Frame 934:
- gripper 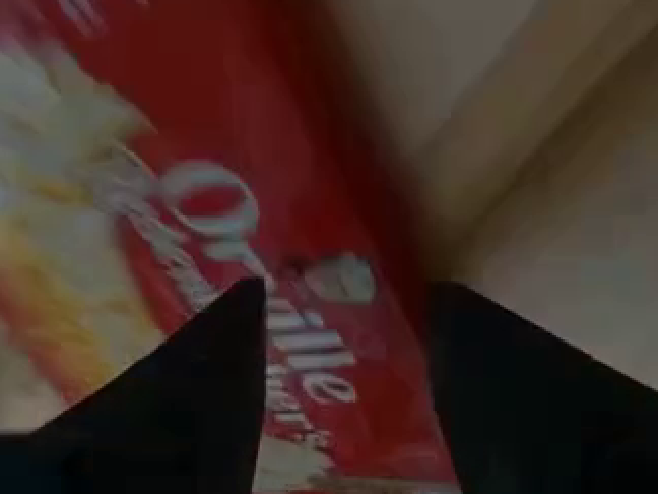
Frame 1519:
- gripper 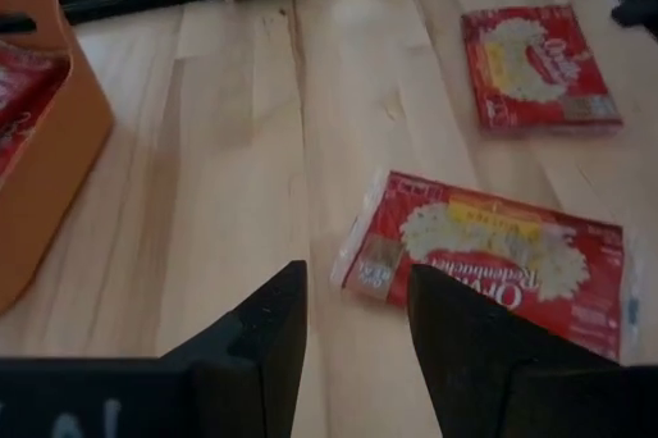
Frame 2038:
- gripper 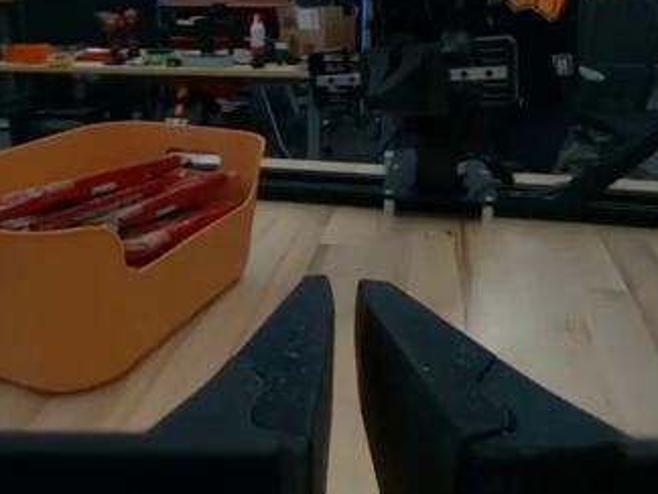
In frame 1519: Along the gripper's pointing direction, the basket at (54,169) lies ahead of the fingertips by 23.1 cm.
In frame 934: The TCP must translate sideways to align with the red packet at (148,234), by 3.7 cm left.
